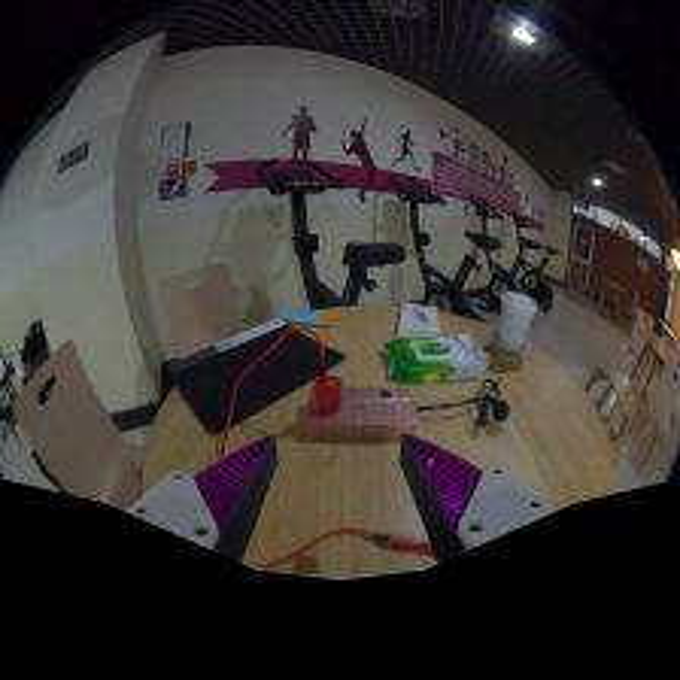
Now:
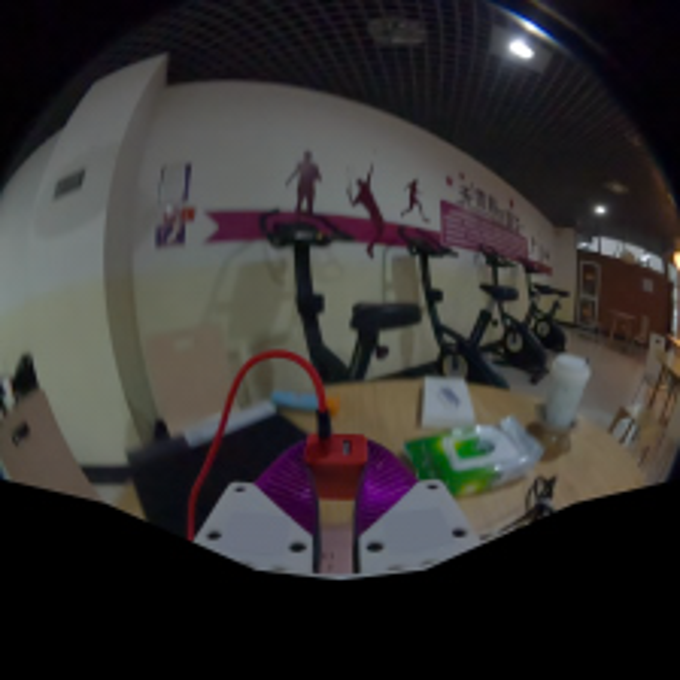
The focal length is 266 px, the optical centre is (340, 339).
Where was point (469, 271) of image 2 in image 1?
[458, 219]
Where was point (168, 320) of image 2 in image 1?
[172, 265]
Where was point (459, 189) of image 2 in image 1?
[453, 143]
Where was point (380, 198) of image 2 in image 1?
[374, 148]
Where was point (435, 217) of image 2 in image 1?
[427, 166]
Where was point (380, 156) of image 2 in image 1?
[375, 109]
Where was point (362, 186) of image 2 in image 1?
[356, 137]
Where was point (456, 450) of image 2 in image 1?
[420, 349]
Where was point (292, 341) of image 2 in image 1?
[289, 277]
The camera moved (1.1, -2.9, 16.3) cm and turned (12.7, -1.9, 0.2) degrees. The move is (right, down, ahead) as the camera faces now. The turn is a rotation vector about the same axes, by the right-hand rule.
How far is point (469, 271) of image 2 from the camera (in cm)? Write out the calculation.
Match in image 1: (458, 219)
Lens distortion: too large to triangulate
Depth by eye ≈ 284.2 cm
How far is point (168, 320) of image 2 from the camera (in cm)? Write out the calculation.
Match in image 1: (172, 265)
Lens distortion: too large to triangulate
Depth by eye ≈ 145.5 cm
